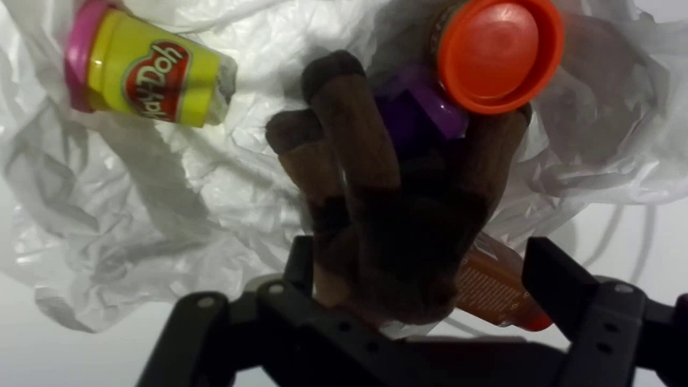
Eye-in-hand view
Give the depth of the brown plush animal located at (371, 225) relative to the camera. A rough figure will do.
17 centimeters.
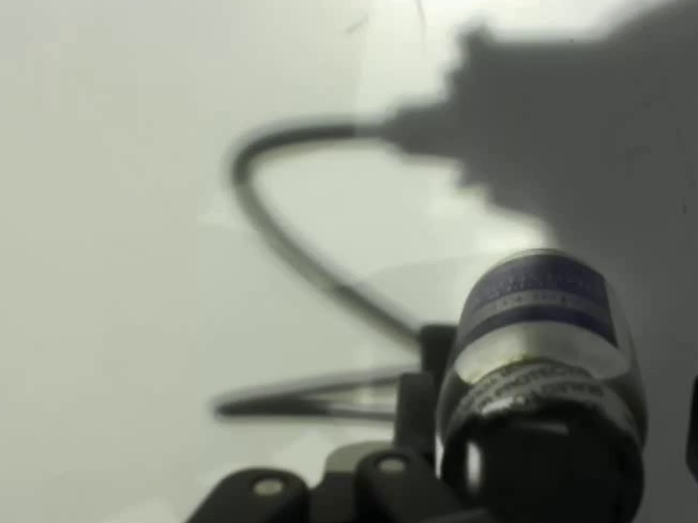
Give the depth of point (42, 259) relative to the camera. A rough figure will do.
26 centimeters.
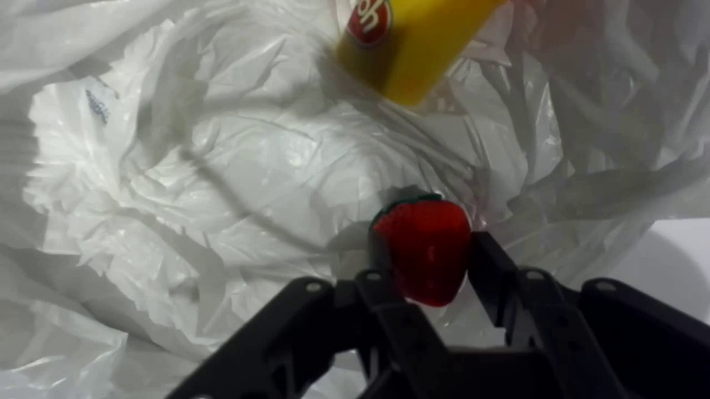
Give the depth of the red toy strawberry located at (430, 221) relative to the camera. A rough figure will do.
15 centimeters.
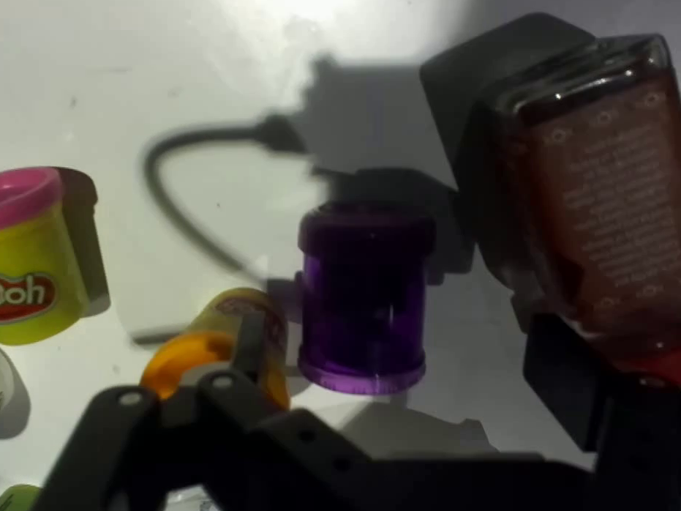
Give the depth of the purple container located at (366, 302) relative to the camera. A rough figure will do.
17 centimeters.
